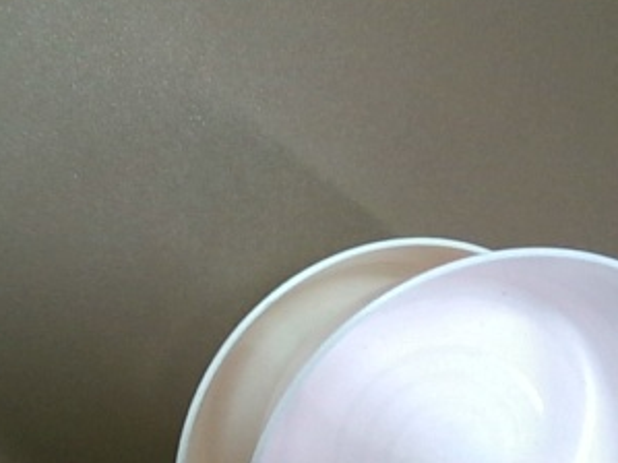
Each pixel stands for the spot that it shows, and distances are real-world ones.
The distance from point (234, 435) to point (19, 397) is 0.06 meters.
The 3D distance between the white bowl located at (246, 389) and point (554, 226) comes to 0.11 meters.
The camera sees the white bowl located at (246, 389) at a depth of 0.23 meters.
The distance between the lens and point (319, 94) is 0.23 meters.
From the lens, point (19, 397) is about 0.22 meters away.
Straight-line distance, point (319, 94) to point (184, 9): 0.05 meters.
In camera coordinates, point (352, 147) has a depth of 0.24 meters.
